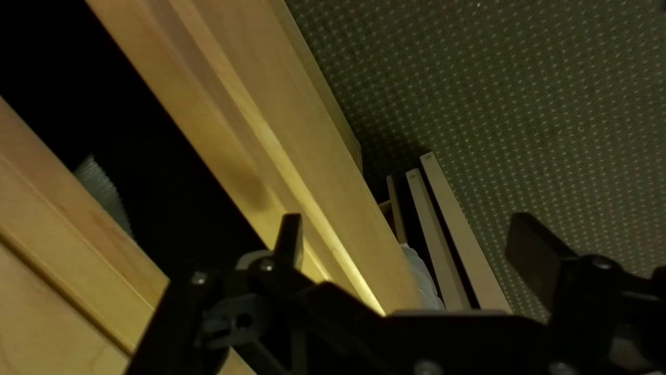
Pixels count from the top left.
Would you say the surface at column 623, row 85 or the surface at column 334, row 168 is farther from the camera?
surface at column 623, row 85
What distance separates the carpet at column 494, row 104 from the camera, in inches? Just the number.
33.8
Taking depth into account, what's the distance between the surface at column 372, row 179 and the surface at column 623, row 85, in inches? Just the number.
22.9
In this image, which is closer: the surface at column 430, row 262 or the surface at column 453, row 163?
surface at column 430, row 262
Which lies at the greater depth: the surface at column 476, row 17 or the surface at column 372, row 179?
surface at column 372, row 179
